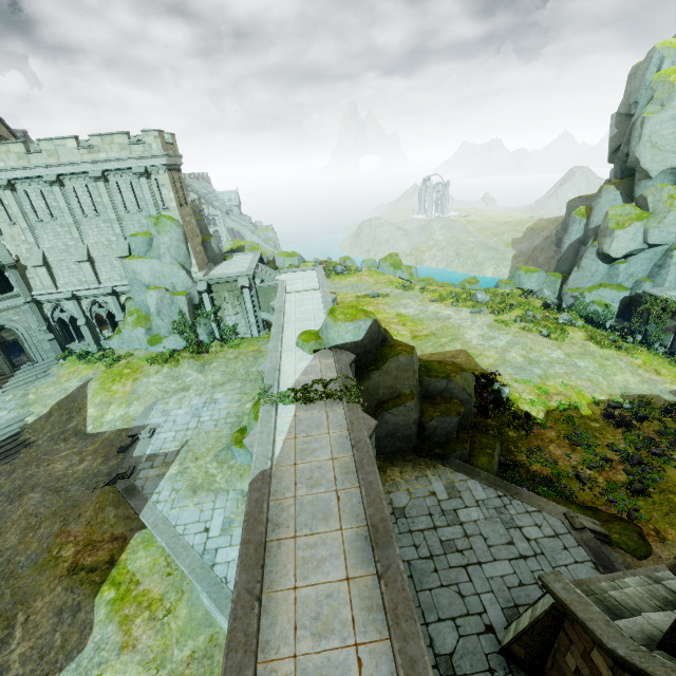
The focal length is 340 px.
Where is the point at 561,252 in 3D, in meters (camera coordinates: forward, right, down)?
(38.22, 25.26, -9.61)

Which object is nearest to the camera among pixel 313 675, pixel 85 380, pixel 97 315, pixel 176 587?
pixel 313 675

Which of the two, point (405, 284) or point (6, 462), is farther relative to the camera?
point (405, 284)

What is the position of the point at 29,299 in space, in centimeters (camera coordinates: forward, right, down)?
(2766, -2528, -315)

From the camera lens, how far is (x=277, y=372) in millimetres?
16719

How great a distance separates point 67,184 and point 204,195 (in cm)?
4546

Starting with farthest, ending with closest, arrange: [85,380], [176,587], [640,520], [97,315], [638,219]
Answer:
1. [97,315]
2. [638,219]
3. [85,380]
4. [640,520]
5. [176,587]

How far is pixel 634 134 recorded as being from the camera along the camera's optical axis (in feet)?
96.6

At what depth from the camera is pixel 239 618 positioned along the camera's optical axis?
762 cm

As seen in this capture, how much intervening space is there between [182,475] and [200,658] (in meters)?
7.99

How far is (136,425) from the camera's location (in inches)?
861

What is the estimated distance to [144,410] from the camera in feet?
76.2

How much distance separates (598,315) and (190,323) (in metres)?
36.5

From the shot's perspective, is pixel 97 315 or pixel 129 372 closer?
pixel 129 372

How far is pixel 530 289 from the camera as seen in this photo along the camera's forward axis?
113 feet

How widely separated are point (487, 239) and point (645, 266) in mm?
45374

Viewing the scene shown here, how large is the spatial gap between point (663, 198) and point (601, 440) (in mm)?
21937

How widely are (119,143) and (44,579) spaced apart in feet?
87.1

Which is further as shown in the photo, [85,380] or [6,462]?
[85,380]

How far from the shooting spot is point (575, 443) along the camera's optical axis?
18.7m

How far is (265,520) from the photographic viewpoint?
9719 millimetres

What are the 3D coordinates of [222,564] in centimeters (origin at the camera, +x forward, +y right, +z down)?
(1363, -466, 914)

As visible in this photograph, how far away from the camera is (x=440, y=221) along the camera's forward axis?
253 feet
